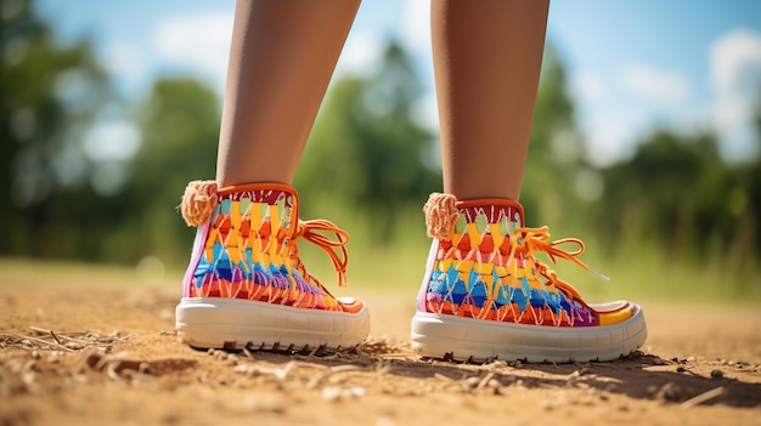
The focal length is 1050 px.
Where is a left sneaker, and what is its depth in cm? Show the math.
Pixel: (509, 291)
Endpoints: (429, 255), (631, 352)
Apparent span = sqrt((631 - 429)^2 + (352 - 255)^2) = 224 px
Physical span ≈ 24.7 cm
Depth = focal length * physical span / apparent span = 1050 * 24.7 / 224 = 115.8 cm
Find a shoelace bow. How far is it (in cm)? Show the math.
Pixel: (553, 253)
Endpoints: (516, 229), (608, 279)
Apparent span = sqrt((608 - 516)^2 + (279 - 229)^2) = 105 px
Physical span ≈ 11.9 cm
Depth = focal length * physical span / apparent span = 1050 * 11.9 / 105 = 119.0 cm
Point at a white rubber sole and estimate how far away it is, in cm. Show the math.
Pixel: (524, 340)
Endpoints: (412, 338), (643, 342)
Apparent span = sqrt((643 - 412)^2 + (342 - 338)^2) = 231 px
Physical span ≈ 25.3 cm
Depth = focal length * physical span / apparent span = 1050 * 25.3 / 231 = 115.0 cm
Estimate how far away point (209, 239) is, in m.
1.099
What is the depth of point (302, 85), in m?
1.102
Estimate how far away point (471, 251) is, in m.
1.161
